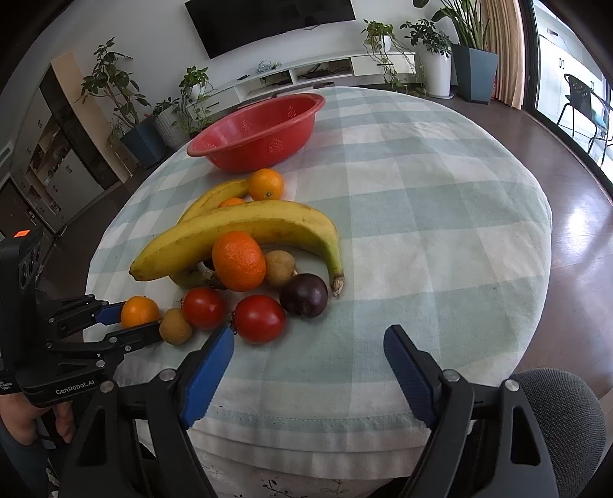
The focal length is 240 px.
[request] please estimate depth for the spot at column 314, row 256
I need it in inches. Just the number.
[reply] 6.9
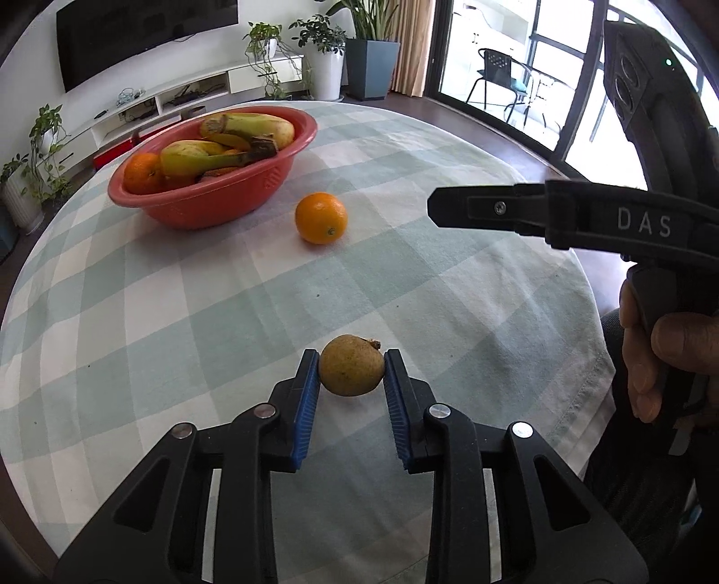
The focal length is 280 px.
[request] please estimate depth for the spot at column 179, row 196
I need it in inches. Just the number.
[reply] 5.5
